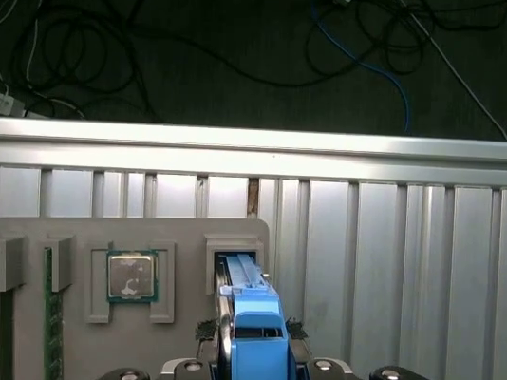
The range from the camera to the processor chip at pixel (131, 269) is 26.8 centimeters.
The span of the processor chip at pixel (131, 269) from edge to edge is 3.4 centimeters.
